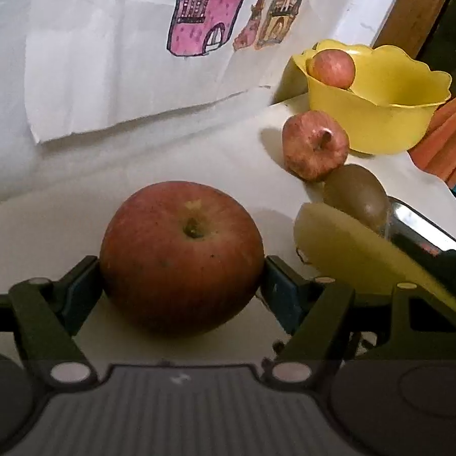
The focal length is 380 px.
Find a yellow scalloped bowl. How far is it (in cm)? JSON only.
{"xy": [397, 118], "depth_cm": 36.6}
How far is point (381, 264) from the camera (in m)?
0.15
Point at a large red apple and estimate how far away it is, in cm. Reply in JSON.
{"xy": [182, 256], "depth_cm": 12.2}
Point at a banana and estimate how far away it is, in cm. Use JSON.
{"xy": [351, 251], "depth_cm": 16.9}
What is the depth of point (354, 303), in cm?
8.8
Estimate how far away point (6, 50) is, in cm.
13.4
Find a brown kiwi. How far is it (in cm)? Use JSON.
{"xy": [356, 198], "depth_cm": 27.5}
